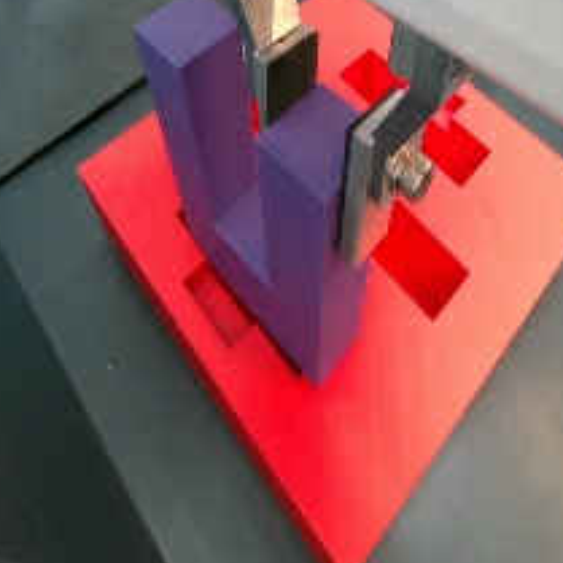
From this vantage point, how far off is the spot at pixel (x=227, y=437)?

24.5 cm, roughly.

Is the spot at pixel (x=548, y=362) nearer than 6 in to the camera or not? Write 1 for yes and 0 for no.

0

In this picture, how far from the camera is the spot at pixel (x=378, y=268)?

22.8 cm or so.

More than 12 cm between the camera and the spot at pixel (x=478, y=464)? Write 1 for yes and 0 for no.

1

